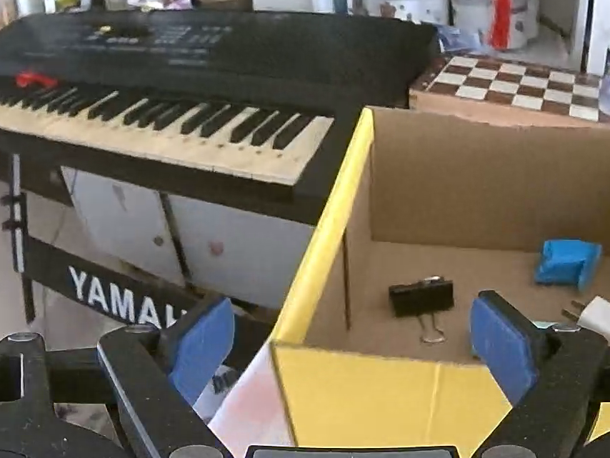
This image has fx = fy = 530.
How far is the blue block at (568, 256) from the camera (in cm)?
37.9
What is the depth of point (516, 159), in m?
0.36
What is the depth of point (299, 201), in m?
0.48
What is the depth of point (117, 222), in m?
1.23
